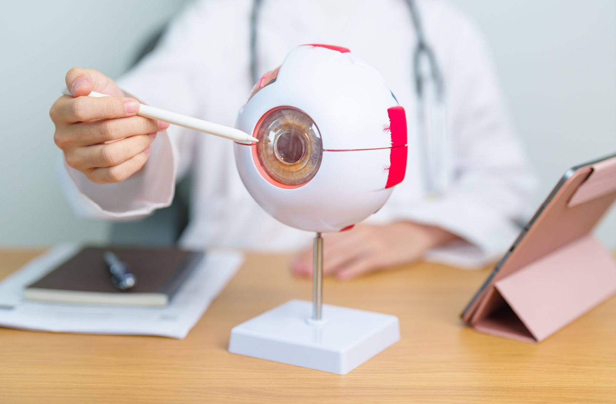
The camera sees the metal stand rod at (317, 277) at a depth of 0.673 meters.
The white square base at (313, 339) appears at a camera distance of 0.646 meters.
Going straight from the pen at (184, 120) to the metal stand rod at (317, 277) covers 0.172 meters.
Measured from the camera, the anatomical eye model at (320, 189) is 0.596 meters away.
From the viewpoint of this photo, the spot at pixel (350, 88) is 0.595 meters away.
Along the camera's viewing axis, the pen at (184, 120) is 0.607 meters out.
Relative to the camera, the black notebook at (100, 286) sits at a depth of 0.773 meters.
